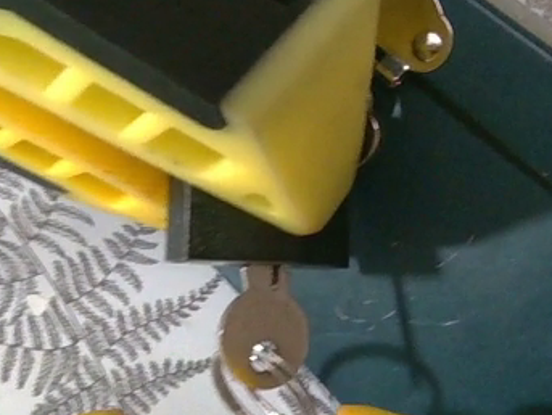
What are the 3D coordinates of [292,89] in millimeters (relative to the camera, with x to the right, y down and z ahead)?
(2, -14, 74)

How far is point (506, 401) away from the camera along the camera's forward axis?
0.124 meters

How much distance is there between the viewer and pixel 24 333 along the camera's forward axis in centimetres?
17.7

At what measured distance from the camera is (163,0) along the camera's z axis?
0.063 m

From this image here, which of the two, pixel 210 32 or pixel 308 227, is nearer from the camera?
pixel 210 32

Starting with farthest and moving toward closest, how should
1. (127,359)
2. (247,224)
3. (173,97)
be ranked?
(127,359) > (247,224) > (173,97)

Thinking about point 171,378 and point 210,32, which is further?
point 171,378

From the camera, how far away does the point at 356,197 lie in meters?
0.128

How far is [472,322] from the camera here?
0.123 m

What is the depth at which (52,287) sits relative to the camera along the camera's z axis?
0.613 feet

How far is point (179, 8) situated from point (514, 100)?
6.3 cm

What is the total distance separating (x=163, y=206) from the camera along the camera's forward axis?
0.324ft

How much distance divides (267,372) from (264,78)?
0.051 m

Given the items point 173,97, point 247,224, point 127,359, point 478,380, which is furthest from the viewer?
point 127,359

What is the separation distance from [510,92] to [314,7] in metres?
0.044

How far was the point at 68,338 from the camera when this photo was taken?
0.180m

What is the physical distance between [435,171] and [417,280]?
0.079ft

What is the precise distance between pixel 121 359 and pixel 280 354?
9.3cm

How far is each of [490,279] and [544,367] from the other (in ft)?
0.060

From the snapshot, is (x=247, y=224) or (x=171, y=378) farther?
(x=171, y=378)

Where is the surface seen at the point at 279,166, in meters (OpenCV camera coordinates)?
(0.000, -0.005, 0.079)

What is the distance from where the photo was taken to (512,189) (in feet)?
0.359

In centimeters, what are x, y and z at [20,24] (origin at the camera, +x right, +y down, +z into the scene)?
(-2.5, -1.8, 6.0)
